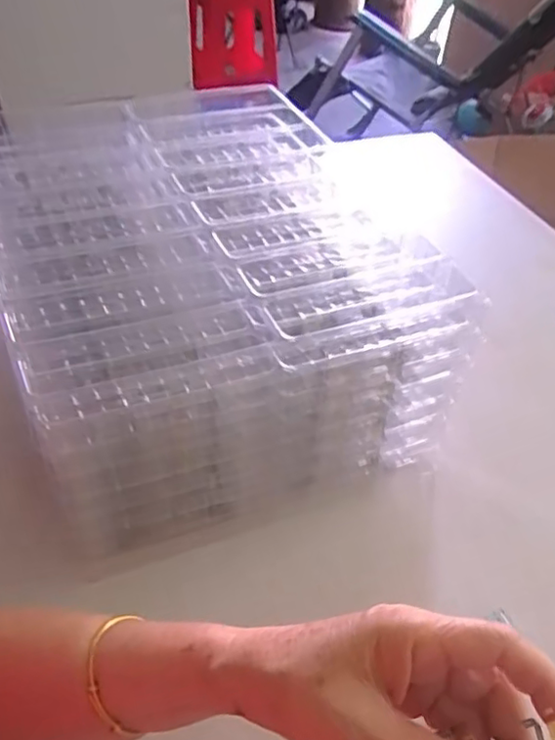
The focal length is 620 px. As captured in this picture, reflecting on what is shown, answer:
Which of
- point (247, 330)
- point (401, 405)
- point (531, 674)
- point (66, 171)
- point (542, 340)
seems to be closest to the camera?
point (531, 674)

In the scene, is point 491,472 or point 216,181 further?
point 216,181

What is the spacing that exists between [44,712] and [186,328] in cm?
27.5

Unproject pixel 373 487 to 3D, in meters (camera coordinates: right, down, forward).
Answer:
(0.091, 0.115, 0.565)

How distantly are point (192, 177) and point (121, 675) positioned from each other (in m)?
0.515

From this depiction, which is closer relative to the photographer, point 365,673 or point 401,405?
point 365,673

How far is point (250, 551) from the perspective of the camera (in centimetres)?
52.2

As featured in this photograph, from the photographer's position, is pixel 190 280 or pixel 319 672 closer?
pixel 319 672

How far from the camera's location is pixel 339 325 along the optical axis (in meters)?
0.519

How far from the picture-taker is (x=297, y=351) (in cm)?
46.8

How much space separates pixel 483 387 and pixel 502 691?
0.468 metres

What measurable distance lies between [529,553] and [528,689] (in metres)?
0.322

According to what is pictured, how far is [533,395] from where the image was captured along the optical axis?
2.315 feet

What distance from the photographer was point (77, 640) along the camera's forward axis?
320 millimetres

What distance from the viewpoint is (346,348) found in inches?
19.29

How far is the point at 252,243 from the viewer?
582mm

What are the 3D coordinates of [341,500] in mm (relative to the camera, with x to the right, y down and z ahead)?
(60, 124, 551)

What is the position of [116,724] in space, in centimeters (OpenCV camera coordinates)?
(-8.7, 19.2, 30.0)

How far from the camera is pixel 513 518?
1.835 feet

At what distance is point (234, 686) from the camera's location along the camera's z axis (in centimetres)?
26.4

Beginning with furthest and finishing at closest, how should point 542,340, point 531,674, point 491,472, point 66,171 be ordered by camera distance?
point 542,340, point 66,171, point 491,472, point 531,674

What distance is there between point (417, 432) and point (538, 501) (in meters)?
0.145

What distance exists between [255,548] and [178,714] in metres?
0.231
